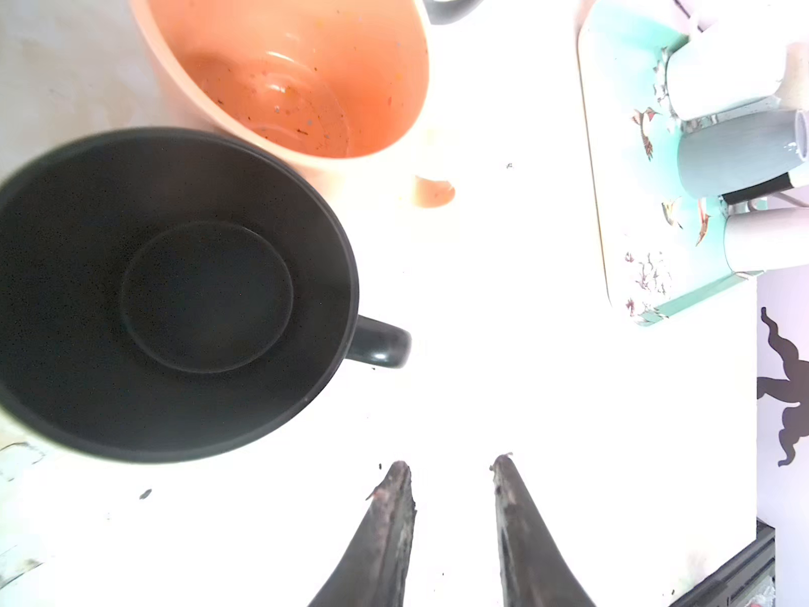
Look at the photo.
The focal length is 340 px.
Input: For a grab at the centre of this view, which way should the robot correct to get the black mug @ <157, 294>, left or right?
Output: left
Input: The black mug @ <157, 294> should sit in the middle of the final image. Trimming is not allowed, only adding canvas: which side, right or left?
Output: left
